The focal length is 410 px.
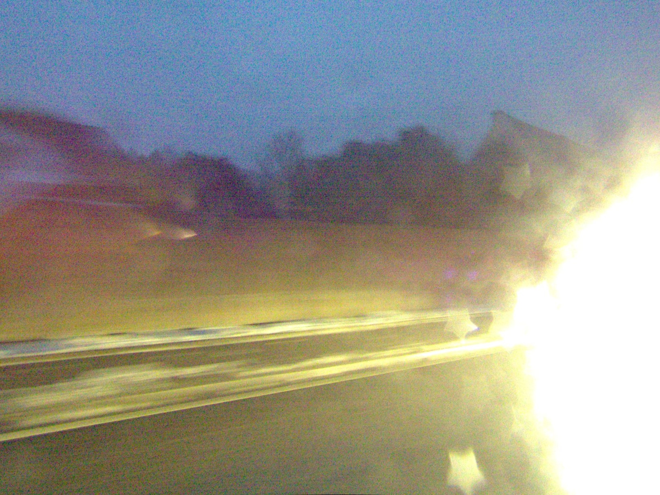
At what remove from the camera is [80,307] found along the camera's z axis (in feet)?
18.5

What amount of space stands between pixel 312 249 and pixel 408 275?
229 centimetres

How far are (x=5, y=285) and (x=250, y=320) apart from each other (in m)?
3.29

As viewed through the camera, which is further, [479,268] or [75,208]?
[479,268]

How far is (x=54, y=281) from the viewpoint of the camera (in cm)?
552

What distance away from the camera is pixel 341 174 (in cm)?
2090

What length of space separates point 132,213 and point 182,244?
808mm

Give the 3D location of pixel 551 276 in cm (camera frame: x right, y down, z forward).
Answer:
(642, 82, 1159)

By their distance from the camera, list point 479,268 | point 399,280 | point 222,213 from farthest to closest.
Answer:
1. point 479,268
2. point 399,280
3. point 222,213

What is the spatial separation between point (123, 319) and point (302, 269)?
114 inches

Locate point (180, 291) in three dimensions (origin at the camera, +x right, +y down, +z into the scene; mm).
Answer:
(-2289, 641, 6290)

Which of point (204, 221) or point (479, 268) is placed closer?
point (204, 221)

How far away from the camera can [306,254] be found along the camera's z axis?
729 centimetres

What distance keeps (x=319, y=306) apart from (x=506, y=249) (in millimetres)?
5567

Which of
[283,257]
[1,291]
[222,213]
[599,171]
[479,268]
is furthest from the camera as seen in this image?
[599,171]

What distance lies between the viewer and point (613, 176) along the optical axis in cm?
2893

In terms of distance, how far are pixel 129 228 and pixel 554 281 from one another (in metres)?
11.1

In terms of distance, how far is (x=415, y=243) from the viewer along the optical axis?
8.48 meters

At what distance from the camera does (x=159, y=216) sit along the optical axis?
6.06 metres

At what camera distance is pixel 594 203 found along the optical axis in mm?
24258

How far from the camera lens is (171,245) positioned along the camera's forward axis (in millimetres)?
6218

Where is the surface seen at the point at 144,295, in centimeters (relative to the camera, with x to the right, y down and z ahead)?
(-274, 68, 607)

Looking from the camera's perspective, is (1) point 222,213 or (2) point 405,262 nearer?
(1) point 222,213
